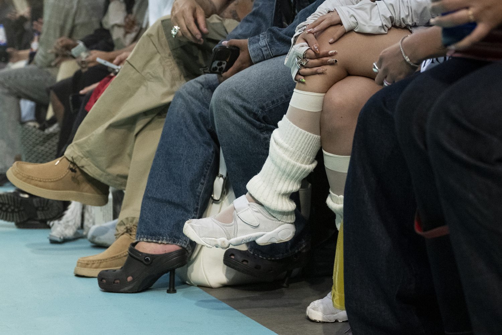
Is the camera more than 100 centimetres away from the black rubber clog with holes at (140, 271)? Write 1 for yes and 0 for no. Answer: 1
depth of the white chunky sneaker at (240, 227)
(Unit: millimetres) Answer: 1710 millimetres
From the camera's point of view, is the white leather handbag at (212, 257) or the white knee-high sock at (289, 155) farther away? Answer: the white leather handbag
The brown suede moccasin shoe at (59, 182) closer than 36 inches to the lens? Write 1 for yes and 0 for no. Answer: 0
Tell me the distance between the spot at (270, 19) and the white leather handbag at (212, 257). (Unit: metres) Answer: 0.666 metres
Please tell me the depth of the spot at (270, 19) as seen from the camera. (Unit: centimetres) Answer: 212.6 centimetres
